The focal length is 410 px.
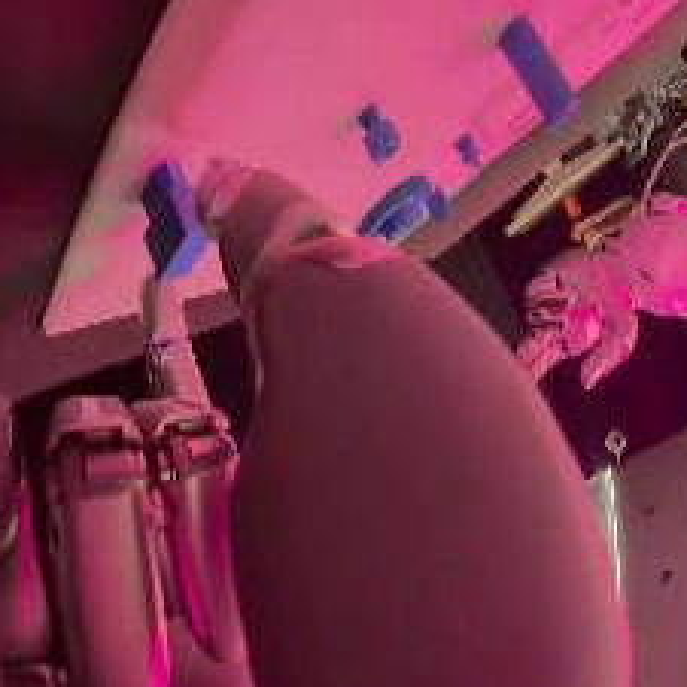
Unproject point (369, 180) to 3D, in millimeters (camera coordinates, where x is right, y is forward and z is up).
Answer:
(16, 236, 76)

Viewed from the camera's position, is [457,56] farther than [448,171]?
No

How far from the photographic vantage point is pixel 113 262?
0.146m

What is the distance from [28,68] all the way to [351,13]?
80 millimetres

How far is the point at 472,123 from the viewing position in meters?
0.251

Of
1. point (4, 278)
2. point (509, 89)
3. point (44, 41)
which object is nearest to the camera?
point (44, 41)

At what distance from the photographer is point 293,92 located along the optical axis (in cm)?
11.3

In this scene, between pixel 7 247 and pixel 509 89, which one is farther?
pixel 509 89

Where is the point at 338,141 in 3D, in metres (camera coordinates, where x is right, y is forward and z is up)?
(0.000, 0.158, 0.065)

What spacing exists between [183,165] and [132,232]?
0.034 m

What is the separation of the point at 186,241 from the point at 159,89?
0.035 metres

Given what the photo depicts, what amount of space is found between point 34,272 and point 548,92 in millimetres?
204

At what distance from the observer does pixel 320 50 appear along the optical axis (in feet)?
0.339

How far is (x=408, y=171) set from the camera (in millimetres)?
268

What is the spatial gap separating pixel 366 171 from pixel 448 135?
2.77 inches

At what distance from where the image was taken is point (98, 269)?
0.143 meters

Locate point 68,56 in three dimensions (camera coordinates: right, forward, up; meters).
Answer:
(-0.059, 0.070, 0.053)

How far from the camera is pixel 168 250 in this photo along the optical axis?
0.371ft

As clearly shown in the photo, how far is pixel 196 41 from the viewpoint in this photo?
82mm

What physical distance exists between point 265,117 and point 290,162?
0.033 metres

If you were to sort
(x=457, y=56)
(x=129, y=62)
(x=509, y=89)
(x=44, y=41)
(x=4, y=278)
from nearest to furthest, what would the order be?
1. (x=44, y=41)
2. (x=129, y=62)
3. (x=4, y=278)
4. (x=457, y=56)
5. (x=509, y=89)

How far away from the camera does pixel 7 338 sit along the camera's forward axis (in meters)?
0.142

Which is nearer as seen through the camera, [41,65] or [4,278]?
[41,65]
